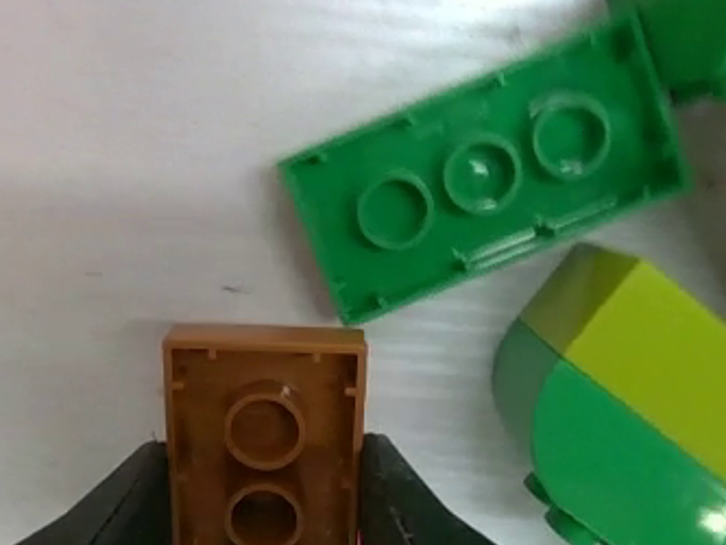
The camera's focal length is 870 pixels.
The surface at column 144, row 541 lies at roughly 10.7 centimeters from the camera.
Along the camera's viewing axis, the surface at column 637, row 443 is 13.8 centimeters out.
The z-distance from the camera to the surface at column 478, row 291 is 16.5 centimeters.
